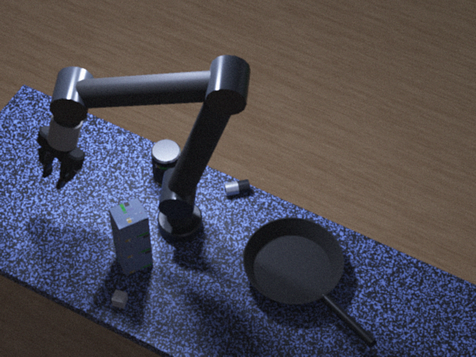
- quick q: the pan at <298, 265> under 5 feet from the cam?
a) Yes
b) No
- b)
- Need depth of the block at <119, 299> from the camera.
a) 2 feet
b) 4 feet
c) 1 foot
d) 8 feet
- d)
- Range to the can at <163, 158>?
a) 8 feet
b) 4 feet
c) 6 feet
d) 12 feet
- a)
